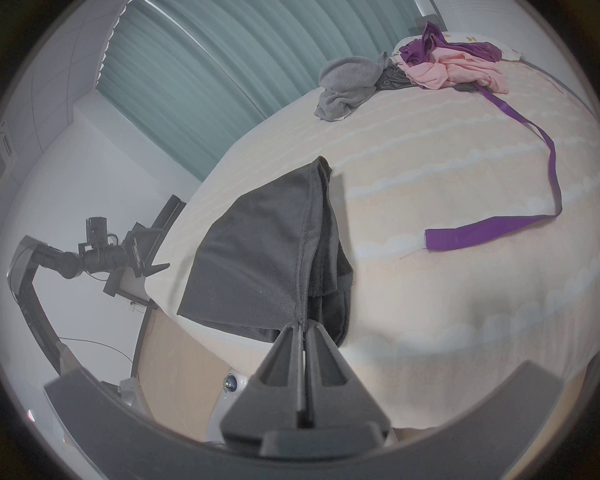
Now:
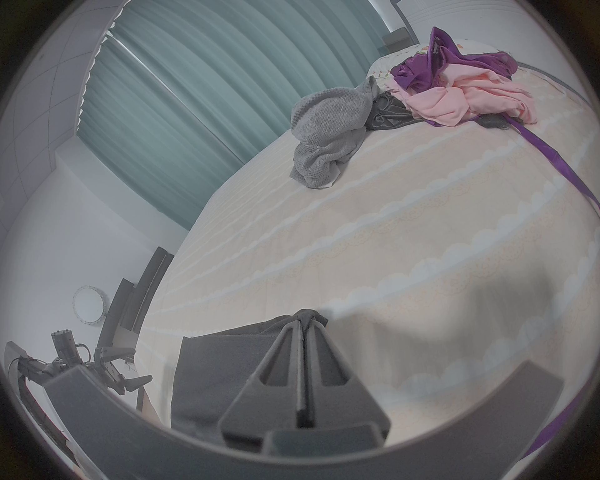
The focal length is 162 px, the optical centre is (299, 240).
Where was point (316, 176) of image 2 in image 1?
[333, 110]
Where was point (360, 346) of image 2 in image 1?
[348, 173]
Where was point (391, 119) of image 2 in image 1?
[395, 83]
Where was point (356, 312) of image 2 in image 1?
[348, 162]
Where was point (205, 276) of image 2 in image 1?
[234, 186]
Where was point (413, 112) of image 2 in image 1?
[411, 79]
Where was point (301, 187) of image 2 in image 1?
[321, 121]
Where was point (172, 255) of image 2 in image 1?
[184, 203]
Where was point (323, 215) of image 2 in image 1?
[335, 131]
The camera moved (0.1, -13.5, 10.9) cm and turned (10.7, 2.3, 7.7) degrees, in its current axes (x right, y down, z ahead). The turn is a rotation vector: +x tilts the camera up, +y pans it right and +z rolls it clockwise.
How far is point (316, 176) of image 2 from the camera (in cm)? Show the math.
Match in image 1: (333, 110)
Lens distortion: too large to triangulate
Depth by eye ≈ 23.5 cm
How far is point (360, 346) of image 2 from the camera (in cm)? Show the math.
Match in image 1: (348, 173)
Lens distortion: too large to triangulate
Depth by eye ≈ 10.4 cm
